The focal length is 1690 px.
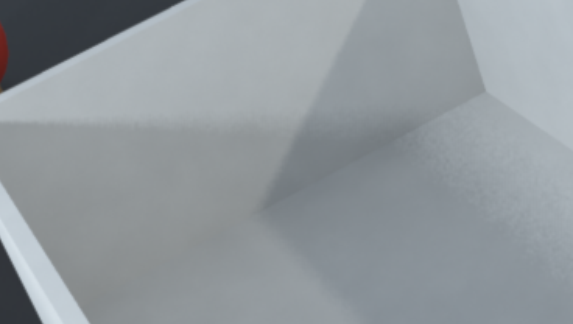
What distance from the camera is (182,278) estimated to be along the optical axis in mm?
812

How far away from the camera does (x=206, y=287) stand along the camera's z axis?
799 millimetres

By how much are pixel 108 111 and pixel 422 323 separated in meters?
0.18

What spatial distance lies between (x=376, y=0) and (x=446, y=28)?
43 millimetres

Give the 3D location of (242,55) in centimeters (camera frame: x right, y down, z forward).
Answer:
(-2.1, -5.1, 80.3)

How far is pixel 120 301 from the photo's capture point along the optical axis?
813 mm

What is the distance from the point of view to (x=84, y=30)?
1.10 m

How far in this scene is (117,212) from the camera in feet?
2.65

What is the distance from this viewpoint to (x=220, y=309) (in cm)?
78.1

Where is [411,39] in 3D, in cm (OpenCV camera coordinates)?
(6.2, -6.0, 83.6)

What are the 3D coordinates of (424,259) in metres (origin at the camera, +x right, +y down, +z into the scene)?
(0.062, 0.044, 0.762)

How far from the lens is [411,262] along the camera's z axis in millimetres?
763

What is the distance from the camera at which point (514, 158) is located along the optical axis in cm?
80.7

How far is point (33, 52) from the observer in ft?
3.60
